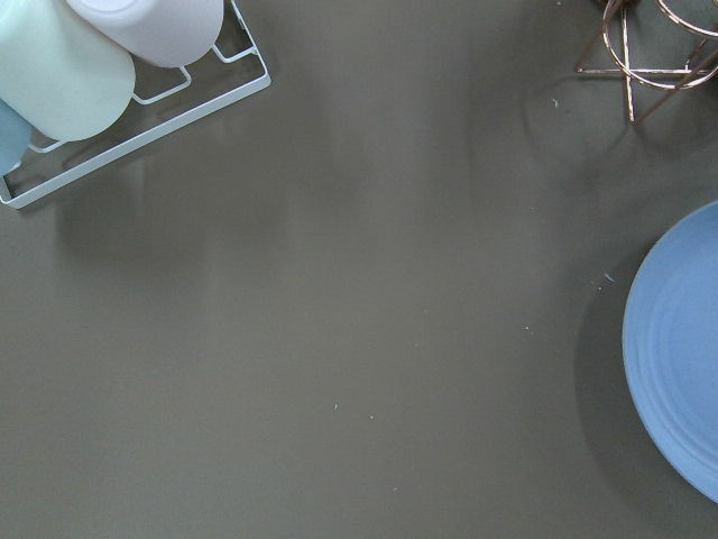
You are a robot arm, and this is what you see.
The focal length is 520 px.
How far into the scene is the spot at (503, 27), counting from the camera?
about 42.0 centimetres
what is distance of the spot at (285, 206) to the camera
about 40.5 centimetres
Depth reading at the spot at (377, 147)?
about 40.9 centimetres
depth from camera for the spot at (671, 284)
about 37.7 centimetres
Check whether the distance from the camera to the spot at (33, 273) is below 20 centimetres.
no
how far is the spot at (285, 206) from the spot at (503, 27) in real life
about 22.7 centimetres
